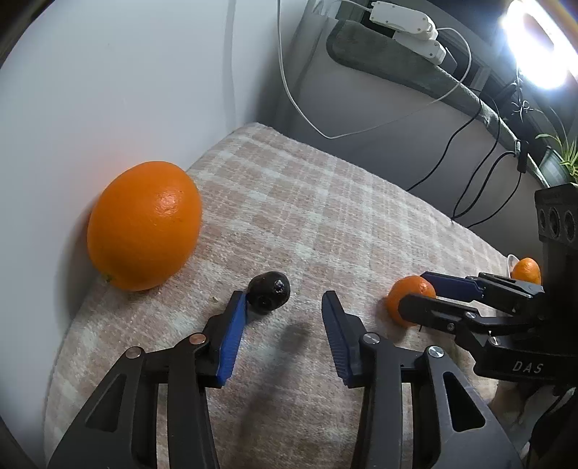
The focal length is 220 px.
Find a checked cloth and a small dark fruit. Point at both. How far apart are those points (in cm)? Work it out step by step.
Checked cloth: at (325, 216), depth ≈ 18.6 cm
Small dark fruit: at (269, 291), depth ≈ 11.5 cm
Gap across the image ≈ 6.4 cm
Depth gap = 18.6 - 11.5 = 7.1 cm
Straight-line distance = √(gap across the image² + depth gap²) = √(6.4² + 7.1²) = 9.6 cm
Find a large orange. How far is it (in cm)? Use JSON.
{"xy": [144, 225], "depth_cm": 8.5}
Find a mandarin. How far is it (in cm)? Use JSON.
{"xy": [398, 295], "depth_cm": 13.4}
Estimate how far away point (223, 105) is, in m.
0.188
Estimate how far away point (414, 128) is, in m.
0.309
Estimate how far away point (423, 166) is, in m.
0.351
